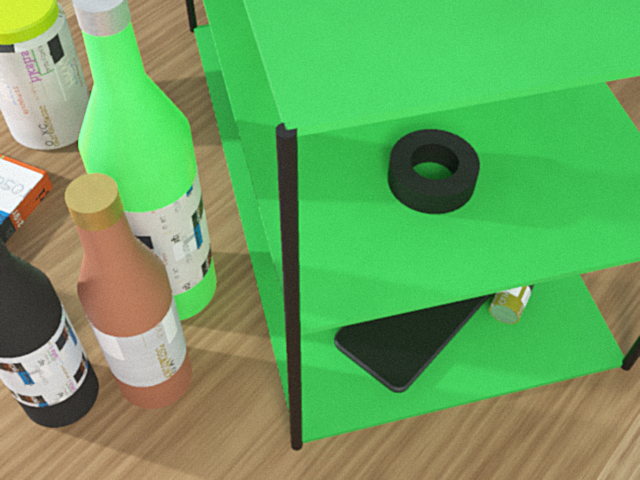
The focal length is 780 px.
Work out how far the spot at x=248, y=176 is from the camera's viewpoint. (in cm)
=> 75.5 cm
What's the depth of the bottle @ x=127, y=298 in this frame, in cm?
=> 49.8 cm
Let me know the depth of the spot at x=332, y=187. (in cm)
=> 52.6 cm
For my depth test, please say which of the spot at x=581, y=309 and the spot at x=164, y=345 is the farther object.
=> the spot at x=581, y=309
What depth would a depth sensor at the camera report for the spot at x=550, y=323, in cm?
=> 66.1 cm
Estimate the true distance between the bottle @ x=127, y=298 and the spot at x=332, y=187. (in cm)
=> 15.3 cm
